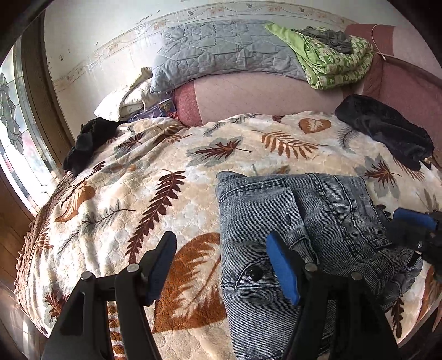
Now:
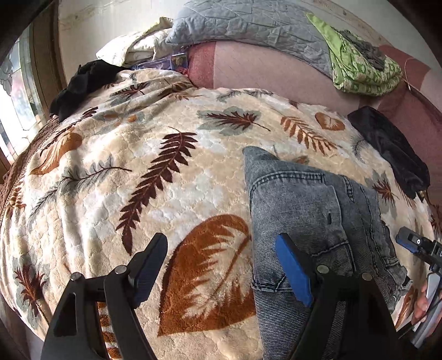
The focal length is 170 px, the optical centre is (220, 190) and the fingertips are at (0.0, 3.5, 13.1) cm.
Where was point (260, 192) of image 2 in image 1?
[221, 209]
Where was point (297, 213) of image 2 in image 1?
[251, 220]
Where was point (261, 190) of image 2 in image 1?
[222, 206]
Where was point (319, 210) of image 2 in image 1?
[275, 213]
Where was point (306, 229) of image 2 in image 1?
[263, 233]
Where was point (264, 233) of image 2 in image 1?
[223, 240]
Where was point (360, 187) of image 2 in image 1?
[336, 178]
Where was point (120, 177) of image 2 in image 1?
[127, 217]
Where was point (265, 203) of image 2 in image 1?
[224, 216]
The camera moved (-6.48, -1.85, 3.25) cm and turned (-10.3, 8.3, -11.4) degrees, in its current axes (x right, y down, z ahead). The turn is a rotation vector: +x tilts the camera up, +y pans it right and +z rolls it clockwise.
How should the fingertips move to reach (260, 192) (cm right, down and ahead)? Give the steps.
Same point in image 1: (221, 209)
Lens distortion: small
With the camera's turn undone = (221, 209) rotated by (10.3, -8.3, 11.4) degrees = (196, 176)
Disparity in x = 196 - 260 = -64 px
Pixels from centre = 196 - 220 = -24 px
Depth = (focal length * move right - pixels from centre * move ahead) / disparity = (170 * (-6.48) - (-24) * 3.25) / (-64) = (-1101.6 - (-78)) / (-64) = -1023.6 / (-64) = 16.0 cm
Right of the camera = (x - centre x) * depth / focal length = (260 - 220) * 16.0 / 170 = 3.8 cm
Down from the camera = (y - centre y) * depth / focal length = (192 - 190) * 16.0 / 170 = 0.2 cm
Offset = (right, down, depth) - fingertips = (3.8, 0.2, 16.0) - (0.0, 3.5, 13.1) = (3.8, -3.3, 2.9) cm
Between the fingers? no
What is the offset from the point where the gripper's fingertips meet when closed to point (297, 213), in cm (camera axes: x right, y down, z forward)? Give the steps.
Same point in image 1: (251, 220)
Lens distortion: small
With the camera's turn undone = (251, 220) rotated by (10.3, -8.3, 11.4) degrees = (222, 192)
Disparity in x = 222 - 297 = -75 px
Pixels from centre = 222 - 220 = 2 px
Depth = (focal length * move right - pixels from centre * move ahead) / disparity = (170 * (-6.48) - 2 * 3.25) / (-75) = (-1101.6 - 6.5) / (-75) = -1108.1 / (-75) = 14.8 cm
Right of the camera ~ 7.3 cm
Down from the camera ~ 2.2 cm
Offset = (right, down, depth) - fingertips = (7.3, 2.2, 14.8) - (0.0, 3.5, 13.1) = (7.3, -1.3, 1.7) cm
Between the fingers? no
